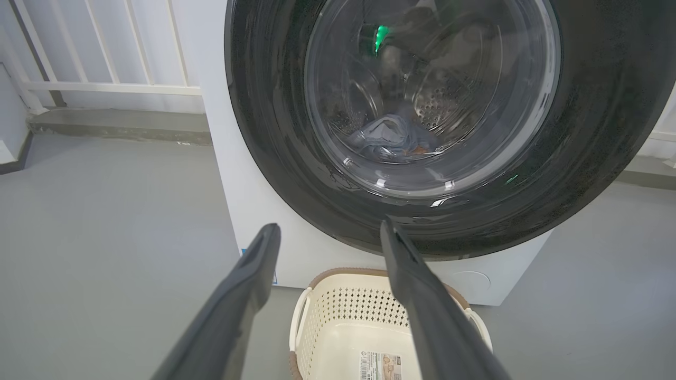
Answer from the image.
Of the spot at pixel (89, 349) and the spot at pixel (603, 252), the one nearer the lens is the spot at pixel (89, 349).
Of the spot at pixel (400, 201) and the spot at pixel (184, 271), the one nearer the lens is the spot at pixel (400, 201).
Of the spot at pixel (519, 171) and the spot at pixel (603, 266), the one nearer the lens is the spot at pixel (519, 171).
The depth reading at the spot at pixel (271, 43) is 29.5 centimeters.
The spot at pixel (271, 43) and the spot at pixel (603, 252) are 102.7 centimeters apart.
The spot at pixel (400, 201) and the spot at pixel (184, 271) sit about 52.1 centimeters from each other.
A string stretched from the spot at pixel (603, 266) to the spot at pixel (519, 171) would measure 64.2 centimeters.
